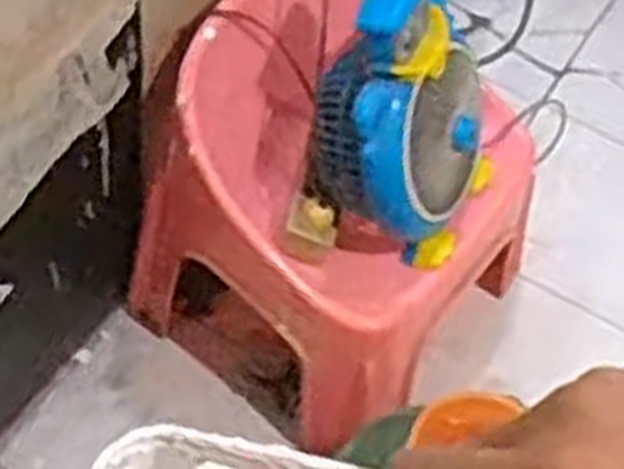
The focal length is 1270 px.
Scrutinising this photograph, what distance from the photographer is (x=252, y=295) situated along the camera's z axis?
1319mm

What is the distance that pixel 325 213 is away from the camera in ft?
4.217

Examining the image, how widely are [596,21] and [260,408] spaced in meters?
0.757

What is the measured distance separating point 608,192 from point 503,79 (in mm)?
212

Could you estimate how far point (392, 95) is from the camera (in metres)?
1.213

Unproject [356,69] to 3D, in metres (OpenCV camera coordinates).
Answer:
(0.041, -0.156, 1.202)

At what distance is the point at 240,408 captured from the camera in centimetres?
150.3

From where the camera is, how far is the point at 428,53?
3.927ft

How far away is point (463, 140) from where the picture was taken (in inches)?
49.83

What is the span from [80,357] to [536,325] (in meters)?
0.560

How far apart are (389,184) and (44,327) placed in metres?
0.476

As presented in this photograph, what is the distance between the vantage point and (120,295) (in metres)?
1.525

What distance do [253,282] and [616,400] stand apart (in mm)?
1004

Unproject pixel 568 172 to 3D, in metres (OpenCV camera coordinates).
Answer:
(0.338, -0.083, 1.688)

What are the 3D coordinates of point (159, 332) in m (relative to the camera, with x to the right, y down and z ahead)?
(-0.182, 0.116, 1.519)

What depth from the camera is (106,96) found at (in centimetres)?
124.4

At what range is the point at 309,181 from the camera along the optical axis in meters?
1.279
